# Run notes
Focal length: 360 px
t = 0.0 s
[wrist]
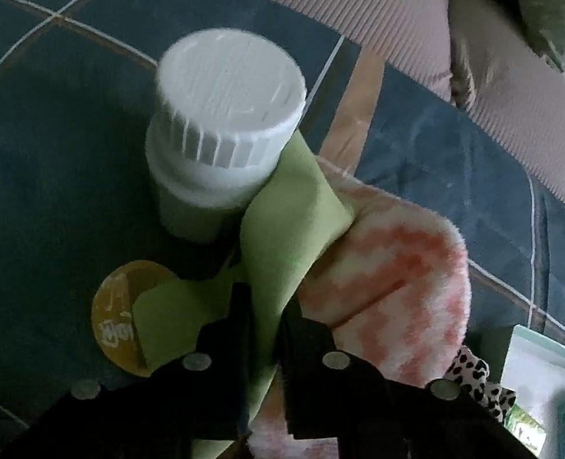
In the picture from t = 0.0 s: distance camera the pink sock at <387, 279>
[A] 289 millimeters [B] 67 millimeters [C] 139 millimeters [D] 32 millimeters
[C]
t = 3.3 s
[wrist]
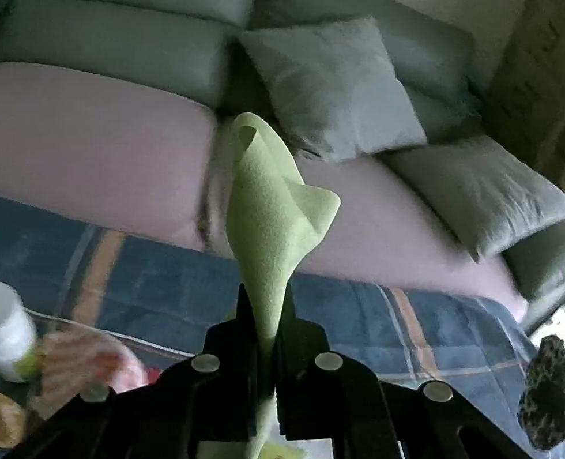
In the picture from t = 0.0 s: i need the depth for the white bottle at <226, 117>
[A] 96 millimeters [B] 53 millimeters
[A]
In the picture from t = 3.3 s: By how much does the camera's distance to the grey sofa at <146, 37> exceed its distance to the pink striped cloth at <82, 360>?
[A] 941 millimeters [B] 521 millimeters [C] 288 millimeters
[B]
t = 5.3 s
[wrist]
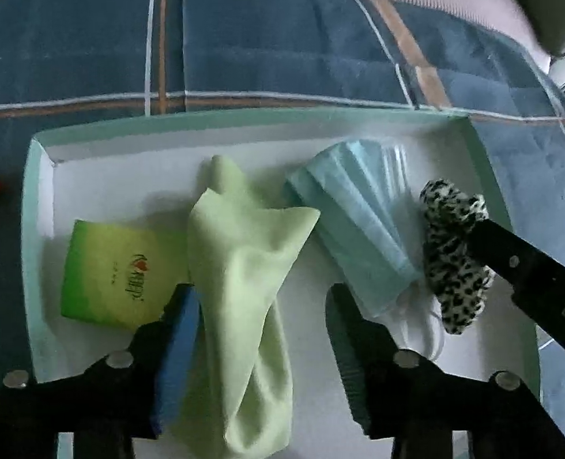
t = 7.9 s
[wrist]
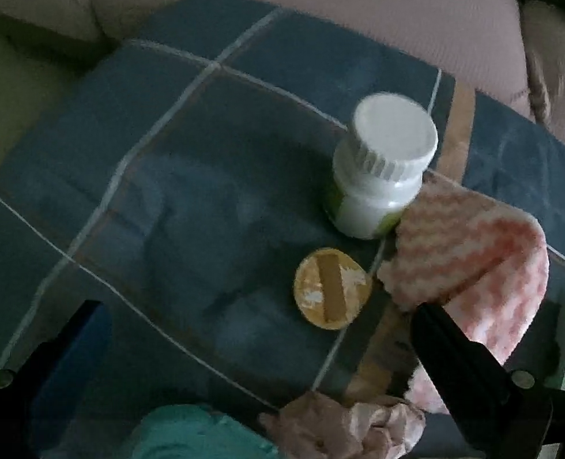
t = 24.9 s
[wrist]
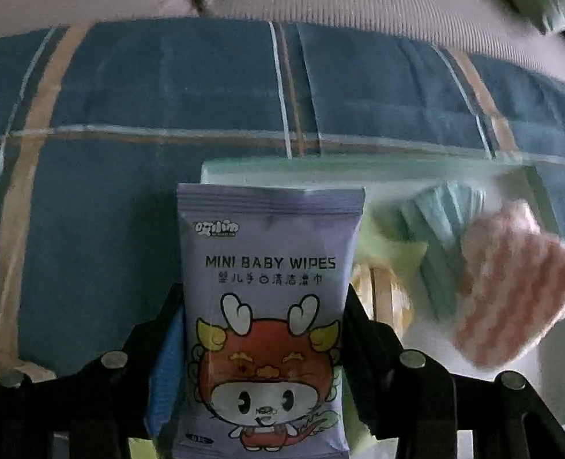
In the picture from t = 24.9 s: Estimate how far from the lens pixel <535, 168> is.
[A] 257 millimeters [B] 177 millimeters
[A]
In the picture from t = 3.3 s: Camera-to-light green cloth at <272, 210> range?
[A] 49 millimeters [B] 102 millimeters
[B]
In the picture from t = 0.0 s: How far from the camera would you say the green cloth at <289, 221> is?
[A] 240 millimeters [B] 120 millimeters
[B]
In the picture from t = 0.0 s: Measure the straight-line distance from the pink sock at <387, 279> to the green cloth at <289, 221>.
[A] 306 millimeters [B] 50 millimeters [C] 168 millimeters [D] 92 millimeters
[B]
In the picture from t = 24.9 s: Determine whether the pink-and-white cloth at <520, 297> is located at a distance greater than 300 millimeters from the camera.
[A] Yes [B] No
[B]
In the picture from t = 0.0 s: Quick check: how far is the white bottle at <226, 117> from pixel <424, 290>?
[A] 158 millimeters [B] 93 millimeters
[B]
